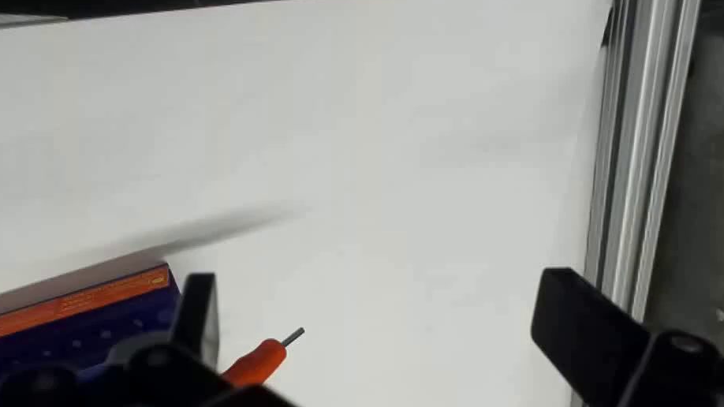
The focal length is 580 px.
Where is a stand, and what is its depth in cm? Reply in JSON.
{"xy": [33, 338], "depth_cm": 43.1}
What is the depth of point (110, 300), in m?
0.444
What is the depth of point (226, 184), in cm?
46.0
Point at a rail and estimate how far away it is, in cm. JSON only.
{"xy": [636, 149], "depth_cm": 53.2}
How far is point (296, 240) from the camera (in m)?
0.504
